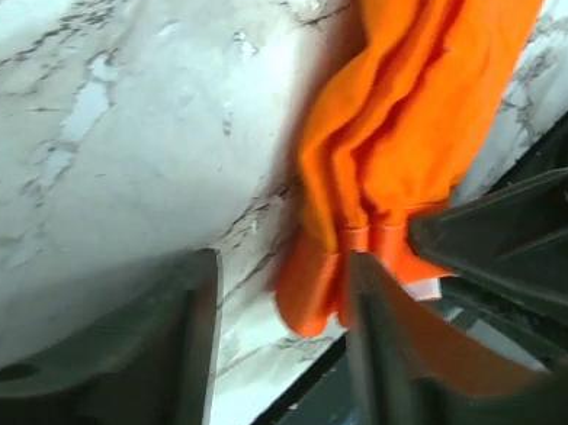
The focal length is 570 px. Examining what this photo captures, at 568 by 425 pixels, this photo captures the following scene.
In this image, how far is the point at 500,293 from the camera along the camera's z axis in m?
0.21

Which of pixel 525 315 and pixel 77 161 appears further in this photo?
pixel 525 315

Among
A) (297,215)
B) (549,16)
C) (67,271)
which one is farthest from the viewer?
(549,16)

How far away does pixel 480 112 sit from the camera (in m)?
0.18

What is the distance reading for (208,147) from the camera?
0.14 metres

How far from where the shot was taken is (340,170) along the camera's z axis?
163mm

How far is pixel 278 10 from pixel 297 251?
77 mm

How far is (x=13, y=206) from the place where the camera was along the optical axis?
107mm

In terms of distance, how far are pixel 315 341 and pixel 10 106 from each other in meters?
0.16

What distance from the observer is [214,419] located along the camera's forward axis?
20.1cm

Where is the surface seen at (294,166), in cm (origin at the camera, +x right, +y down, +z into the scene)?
(0.3, -1.4, 16.6)

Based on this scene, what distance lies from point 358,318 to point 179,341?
0.04 m

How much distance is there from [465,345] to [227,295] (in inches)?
3.88

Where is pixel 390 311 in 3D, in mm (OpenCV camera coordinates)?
(18, 17, 99)

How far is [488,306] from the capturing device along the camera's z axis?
0.22m

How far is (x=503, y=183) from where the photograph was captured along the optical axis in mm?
330

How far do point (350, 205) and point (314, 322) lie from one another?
3.9cm

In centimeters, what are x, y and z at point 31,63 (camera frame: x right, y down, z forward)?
(-4.3, -2.5, 9.7)

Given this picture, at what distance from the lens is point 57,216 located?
4.55 inches

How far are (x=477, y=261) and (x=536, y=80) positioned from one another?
13.4 cm

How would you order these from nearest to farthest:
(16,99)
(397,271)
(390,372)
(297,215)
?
(390,372) < (16,99) < (297,215) < (397,271)

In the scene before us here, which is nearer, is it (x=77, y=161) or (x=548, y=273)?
(x=77, y=161)

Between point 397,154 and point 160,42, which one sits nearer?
point 160,42
